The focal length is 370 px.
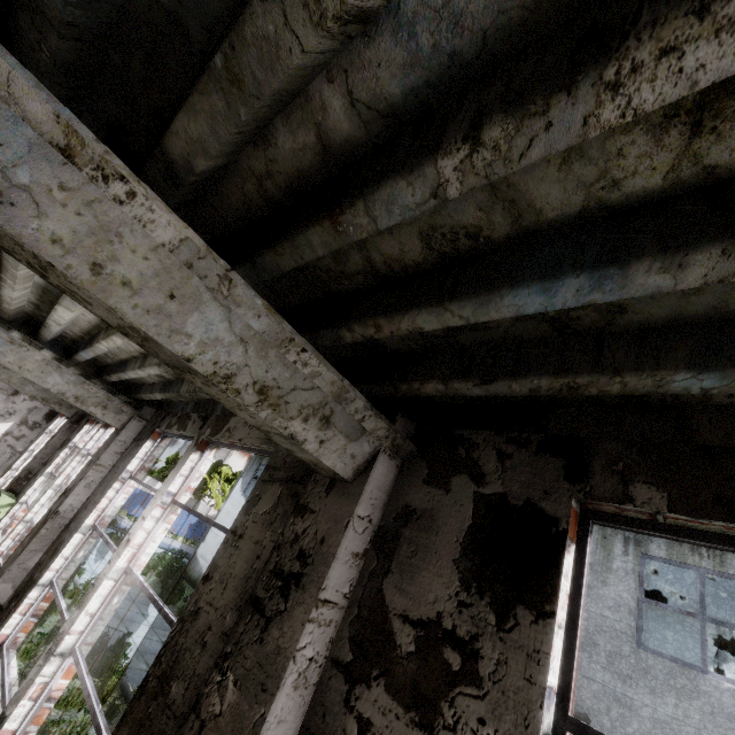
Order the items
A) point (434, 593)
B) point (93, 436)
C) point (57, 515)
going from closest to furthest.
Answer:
point (434, 593) < point (57, 515) < point (93, 436)

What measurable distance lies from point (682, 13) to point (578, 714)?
9.42 meters

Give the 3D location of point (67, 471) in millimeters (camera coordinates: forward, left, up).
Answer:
(8156, 6665, -2307)

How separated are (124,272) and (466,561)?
201 centimetres

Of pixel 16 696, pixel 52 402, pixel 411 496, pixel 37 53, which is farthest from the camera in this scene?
pixel 52 402

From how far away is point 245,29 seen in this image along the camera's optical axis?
38.3 inches

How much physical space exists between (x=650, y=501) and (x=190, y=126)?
2.31m

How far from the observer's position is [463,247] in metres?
1.44

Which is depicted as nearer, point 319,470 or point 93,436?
point 319,470

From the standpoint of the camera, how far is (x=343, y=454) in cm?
221

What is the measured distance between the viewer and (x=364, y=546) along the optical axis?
218cm

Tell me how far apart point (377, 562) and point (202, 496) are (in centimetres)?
5532

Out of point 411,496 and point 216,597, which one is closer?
point 411,496

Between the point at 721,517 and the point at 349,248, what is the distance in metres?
1.82

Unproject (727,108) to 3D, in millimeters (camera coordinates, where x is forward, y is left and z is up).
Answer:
(850, -833, 599)

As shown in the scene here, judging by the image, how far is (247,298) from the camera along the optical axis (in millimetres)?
1673

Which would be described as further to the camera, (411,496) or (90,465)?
(90,465)

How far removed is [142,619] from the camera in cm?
1153

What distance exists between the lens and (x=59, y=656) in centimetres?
362

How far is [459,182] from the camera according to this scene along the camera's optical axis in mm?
1070

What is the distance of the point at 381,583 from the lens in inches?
79.4

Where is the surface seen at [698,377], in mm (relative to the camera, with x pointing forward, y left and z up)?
(1284, -1158, -34)

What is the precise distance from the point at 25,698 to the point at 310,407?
4.32 meters
